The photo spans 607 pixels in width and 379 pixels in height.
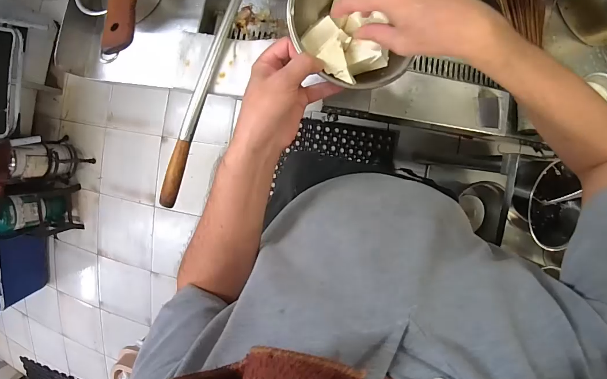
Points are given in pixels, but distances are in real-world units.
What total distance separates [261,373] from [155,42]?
1.864 ft

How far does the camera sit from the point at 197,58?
53.4cm

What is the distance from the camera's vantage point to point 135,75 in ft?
1.839

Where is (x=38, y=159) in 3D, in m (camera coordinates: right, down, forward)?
(-1.000, -0.072, 1.054)

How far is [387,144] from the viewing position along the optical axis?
1.305 metres

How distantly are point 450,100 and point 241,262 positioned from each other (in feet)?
1.380

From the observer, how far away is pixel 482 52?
0.248 meters

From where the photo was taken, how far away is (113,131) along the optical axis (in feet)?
4.309

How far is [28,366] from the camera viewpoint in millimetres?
1431

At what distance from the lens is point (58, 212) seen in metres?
1.244

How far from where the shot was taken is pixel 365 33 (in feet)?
1.013

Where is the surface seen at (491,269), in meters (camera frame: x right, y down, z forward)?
(0.151, 0.071, 0.255)

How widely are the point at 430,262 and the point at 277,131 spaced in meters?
0.187

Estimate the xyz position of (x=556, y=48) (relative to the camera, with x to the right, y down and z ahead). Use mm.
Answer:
(519, -266, 540)

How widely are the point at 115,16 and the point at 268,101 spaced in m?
0.178

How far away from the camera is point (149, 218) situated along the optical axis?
1.380m
